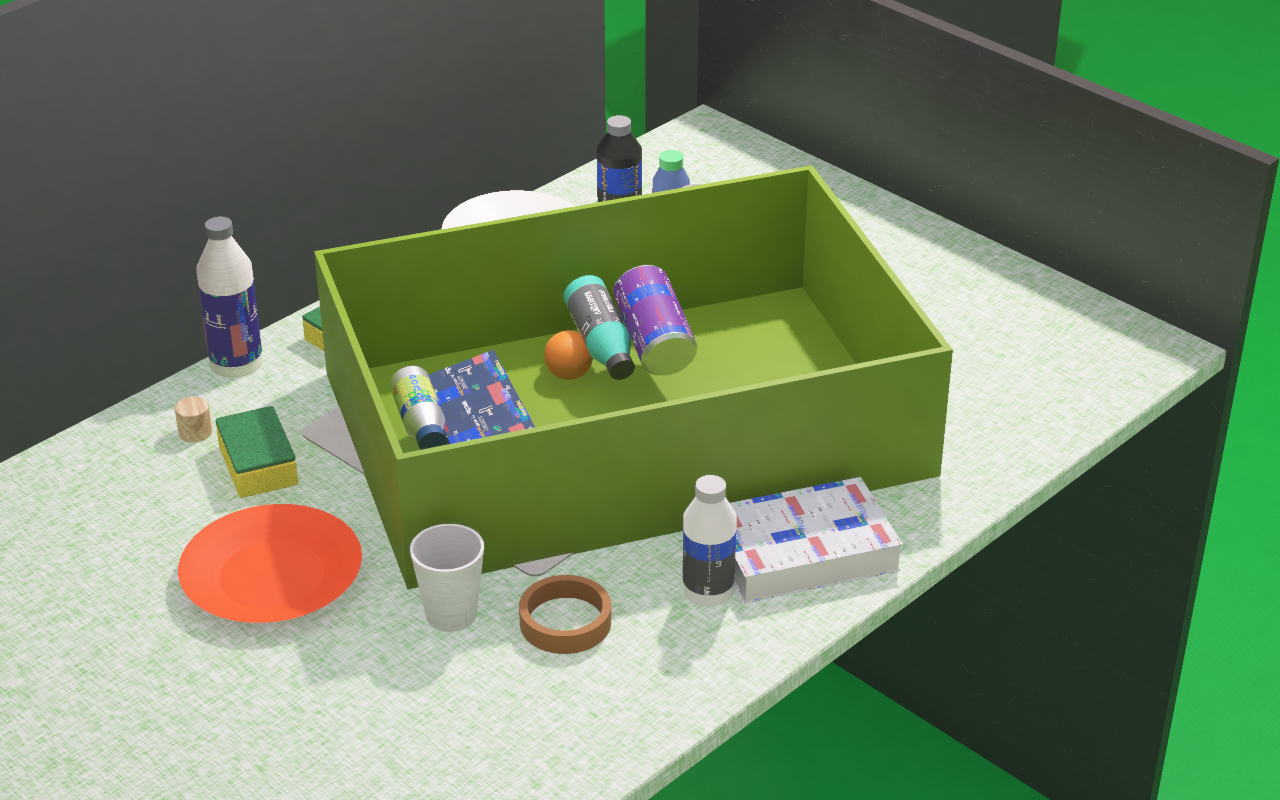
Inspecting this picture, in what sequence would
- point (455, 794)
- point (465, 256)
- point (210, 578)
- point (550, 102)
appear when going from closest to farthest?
point (455, 794) < point (210, 578) < point (465, 256) < point (550, 102)

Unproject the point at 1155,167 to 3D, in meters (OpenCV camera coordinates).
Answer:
(0.600, -0.270, 2.660)

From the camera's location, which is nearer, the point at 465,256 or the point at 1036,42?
the point at 465,256

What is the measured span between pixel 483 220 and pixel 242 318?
419 millimetres

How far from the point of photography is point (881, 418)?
243.3cm

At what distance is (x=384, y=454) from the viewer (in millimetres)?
2335

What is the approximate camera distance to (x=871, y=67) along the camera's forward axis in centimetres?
291.8

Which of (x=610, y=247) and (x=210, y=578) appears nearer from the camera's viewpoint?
(x=210, y=578)

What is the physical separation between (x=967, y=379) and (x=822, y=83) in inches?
21.10

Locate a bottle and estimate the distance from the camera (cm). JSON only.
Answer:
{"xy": [600, 325], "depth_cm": 258.8}

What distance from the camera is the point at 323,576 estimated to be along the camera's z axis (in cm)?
237.0

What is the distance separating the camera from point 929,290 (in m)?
2.81

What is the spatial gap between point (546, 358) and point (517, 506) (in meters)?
0.33

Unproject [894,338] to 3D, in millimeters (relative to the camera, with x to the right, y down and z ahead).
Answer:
(283, -68, 2543)

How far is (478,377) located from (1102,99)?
2.637ft

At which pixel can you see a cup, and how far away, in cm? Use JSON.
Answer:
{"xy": [448, 574], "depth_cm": 224.8}

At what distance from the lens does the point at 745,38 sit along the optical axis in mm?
3062

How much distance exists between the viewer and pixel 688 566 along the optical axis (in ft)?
7.61

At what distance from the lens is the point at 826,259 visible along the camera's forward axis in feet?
8.88
